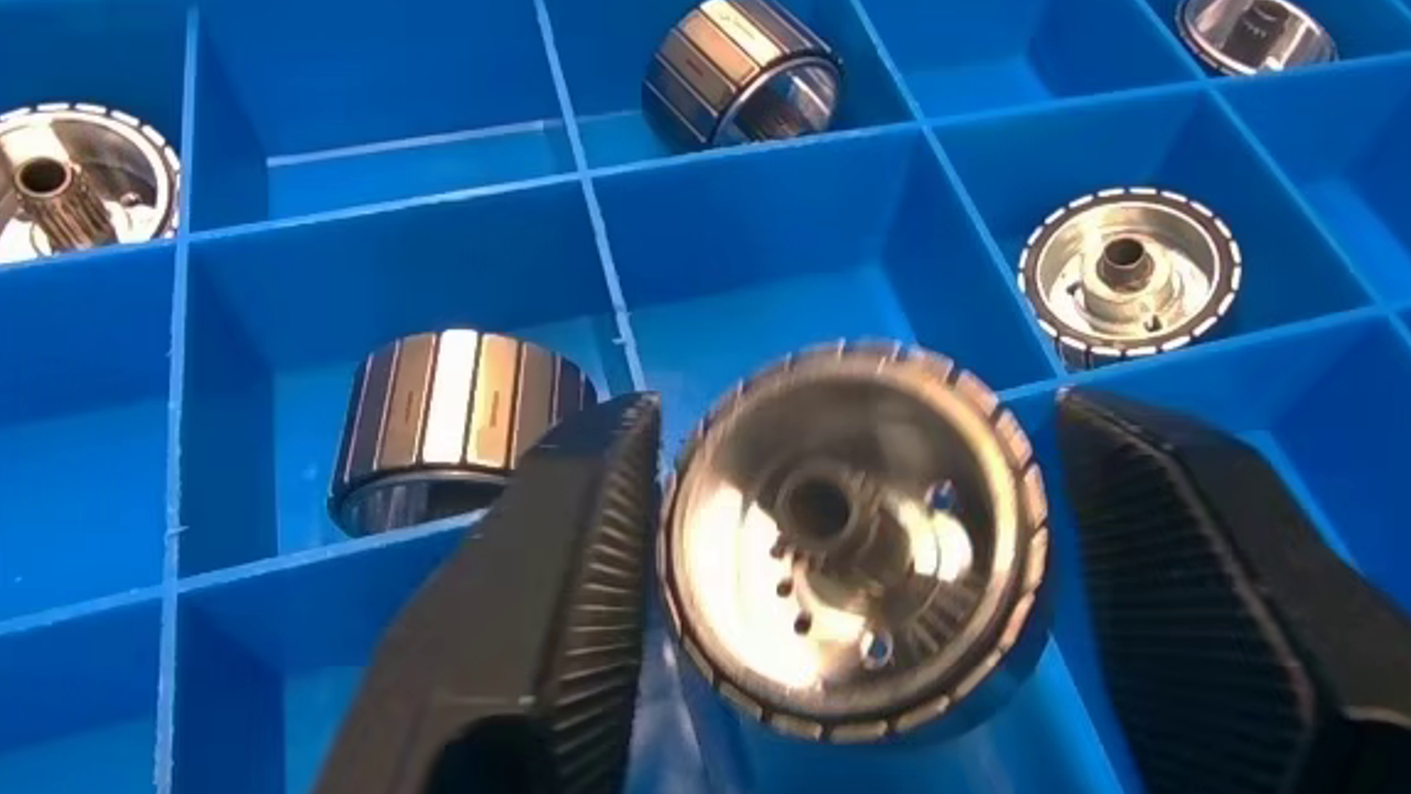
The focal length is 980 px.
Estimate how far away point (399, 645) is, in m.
0.066
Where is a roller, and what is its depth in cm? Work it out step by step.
Pixel: (856, 542)
Edge pixels: (855, 345), (855, 743)
Apparent size = 743 - 345 = 398 px
Physical size: about 3.8 cm
Distance = focal length * physical size / apparent size = 980 * 3.8 / 398 = 9.4 cm
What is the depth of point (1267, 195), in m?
0.166
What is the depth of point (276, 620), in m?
0.119
